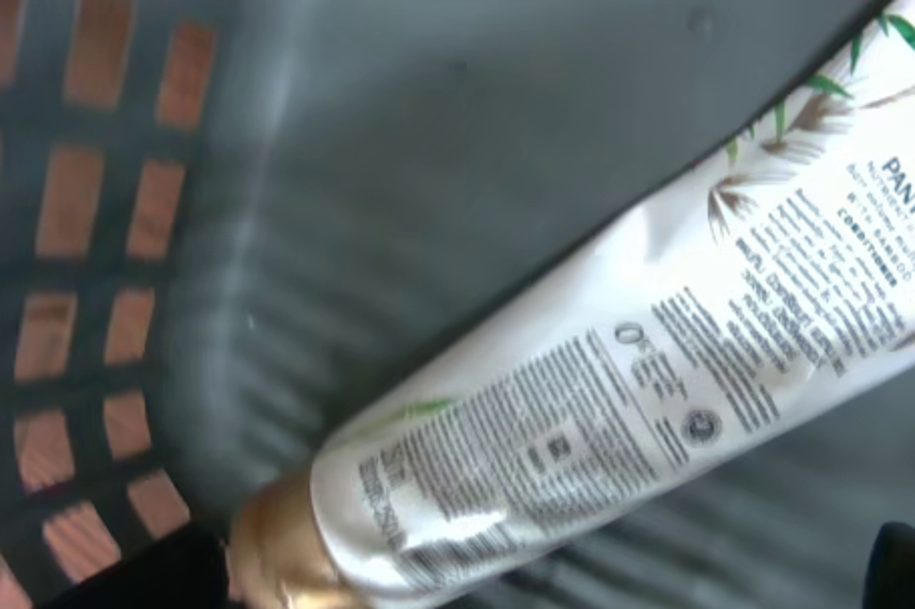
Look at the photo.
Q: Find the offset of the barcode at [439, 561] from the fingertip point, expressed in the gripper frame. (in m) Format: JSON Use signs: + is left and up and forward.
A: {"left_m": 0.021, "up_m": -0.042, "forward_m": 0.041}
